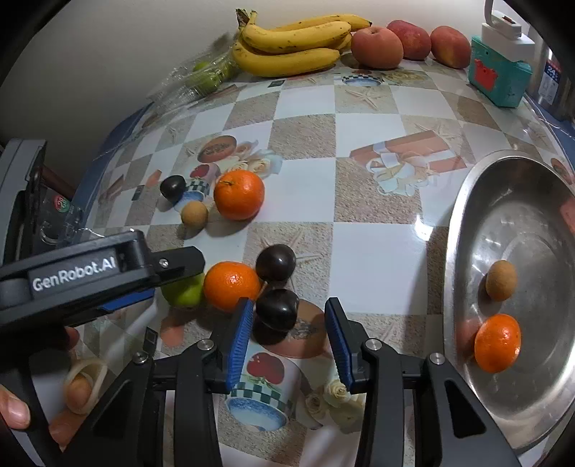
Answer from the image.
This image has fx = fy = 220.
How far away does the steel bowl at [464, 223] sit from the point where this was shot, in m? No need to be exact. About 0.10 m
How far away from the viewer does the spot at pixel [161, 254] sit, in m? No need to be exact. About 0.11 m
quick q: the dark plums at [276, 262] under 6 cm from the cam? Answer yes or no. No
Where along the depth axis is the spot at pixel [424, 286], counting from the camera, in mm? About 121 mm
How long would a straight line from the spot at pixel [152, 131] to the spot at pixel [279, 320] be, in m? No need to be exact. About 0.39 m
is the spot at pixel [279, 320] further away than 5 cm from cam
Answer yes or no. Yes
